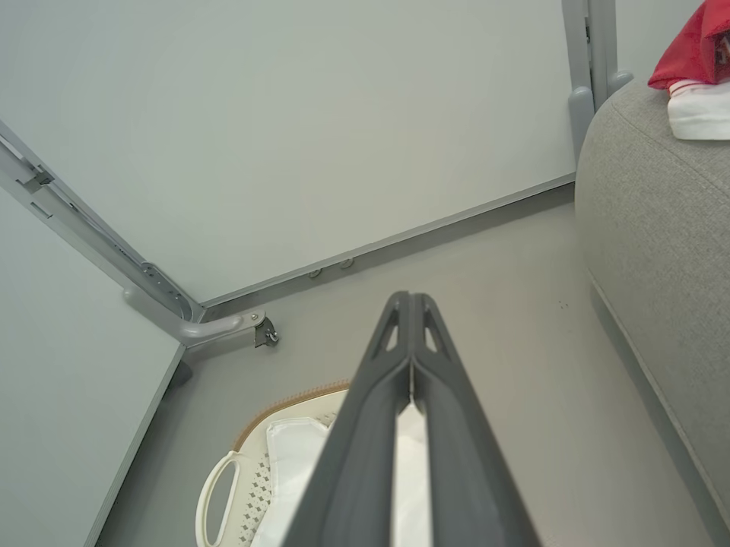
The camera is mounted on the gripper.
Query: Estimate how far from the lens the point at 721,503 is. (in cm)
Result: about 26.6 cm
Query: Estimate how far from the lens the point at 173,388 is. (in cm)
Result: about 92.5 cm
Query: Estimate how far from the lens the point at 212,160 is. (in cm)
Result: about 72.9 cm
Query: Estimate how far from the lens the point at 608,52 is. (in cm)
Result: about 56.1 cm
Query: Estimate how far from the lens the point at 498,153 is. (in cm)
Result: about 68.4 cm
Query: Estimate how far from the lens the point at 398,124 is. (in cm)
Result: about 66.4 cm
